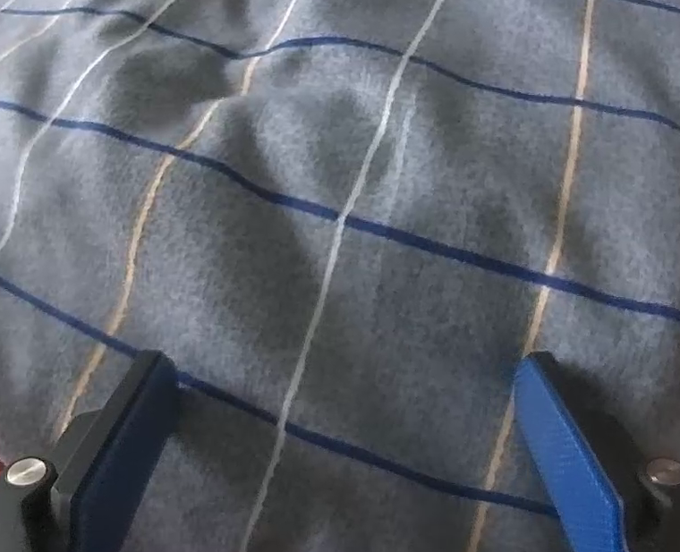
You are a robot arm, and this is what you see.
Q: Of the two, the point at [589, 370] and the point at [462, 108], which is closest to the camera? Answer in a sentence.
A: Of the point at [589, 370] and the point at [462, 108], the camera is closer to the point at [589, 370].
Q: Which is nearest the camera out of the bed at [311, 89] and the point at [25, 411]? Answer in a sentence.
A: Between the point at [25, 411] and the bed at [311, 89], the nearer to the camera turns out to be the point at [25, 411].
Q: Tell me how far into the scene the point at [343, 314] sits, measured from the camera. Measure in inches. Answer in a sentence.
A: The point at [343, 314] appears at a camera distance of 4.8 inches.
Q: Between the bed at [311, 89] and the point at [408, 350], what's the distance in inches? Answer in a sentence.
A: From the bed at [311, 89] to the point at [408, 350] it is 2.9 inches.
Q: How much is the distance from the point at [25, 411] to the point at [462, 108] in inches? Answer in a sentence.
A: The vector from the point at [25, 411] to the point at [462, 108] has a length of 5.3 inches.
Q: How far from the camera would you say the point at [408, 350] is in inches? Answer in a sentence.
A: The camera depth at the point at [408, 350] is 4.6 inches.
